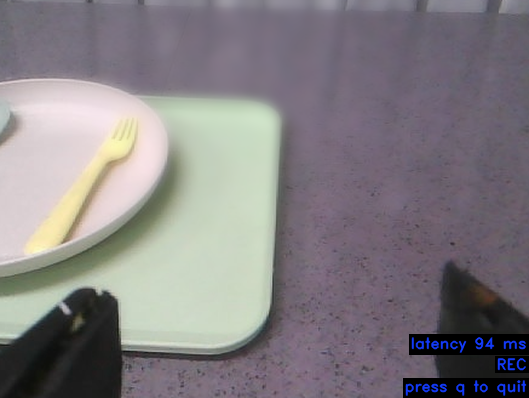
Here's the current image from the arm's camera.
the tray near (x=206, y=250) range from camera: 402 mm
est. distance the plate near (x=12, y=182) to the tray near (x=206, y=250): 167 mm
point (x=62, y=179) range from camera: 457 mm
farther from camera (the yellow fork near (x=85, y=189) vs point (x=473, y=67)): Point (x=473, y=67)
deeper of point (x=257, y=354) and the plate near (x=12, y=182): The plate near (x=12, y=182)
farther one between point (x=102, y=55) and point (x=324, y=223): Point (x=102, y=55)
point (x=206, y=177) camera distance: 463 mm
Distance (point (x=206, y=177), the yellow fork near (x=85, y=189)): 90 mm
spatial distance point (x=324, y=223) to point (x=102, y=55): 336 mm
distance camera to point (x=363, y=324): 360 mm
